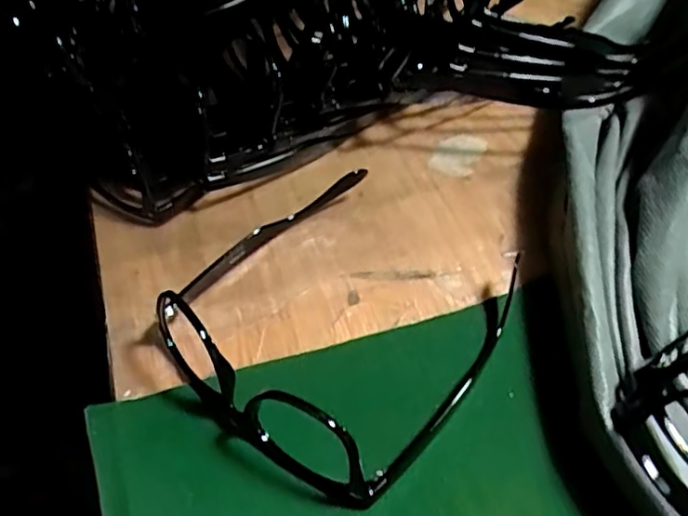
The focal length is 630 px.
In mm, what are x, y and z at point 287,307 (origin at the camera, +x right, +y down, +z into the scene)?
(-31, 27, 349)

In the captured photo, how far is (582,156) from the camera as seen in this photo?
35.7cm

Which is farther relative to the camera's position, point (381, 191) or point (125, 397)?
point (381, 191)

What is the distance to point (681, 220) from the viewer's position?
31.3cm

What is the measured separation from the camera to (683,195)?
0.310m

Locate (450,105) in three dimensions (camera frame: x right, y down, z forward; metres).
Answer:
(0.073, -0.105, 0.446)

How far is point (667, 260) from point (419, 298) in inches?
4.77

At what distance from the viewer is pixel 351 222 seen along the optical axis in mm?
386

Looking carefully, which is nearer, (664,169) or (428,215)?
(664,169)

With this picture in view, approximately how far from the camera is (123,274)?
1.205ft

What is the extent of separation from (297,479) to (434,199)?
7.67 inches

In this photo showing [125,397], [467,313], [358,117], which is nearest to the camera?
[125,397]

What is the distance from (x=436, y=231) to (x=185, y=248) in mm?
152

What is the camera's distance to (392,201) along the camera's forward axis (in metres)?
0.398

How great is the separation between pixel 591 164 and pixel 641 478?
0.174 meters

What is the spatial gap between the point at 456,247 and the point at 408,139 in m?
0.100

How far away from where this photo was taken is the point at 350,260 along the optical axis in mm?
369

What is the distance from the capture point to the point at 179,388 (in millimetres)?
319

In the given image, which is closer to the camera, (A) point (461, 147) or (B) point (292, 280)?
(B) point (292, 280)

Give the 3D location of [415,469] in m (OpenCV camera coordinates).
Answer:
(0.033, 0.098, 0.289)

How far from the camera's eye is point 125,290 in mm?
364

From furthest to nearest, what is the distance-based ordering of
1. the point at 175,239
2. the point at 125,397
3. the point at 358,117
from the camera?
1. the point at 358,117
2. the point at 175,239
3. the point at 125,397

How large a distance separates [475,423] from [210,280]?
0.164 meters
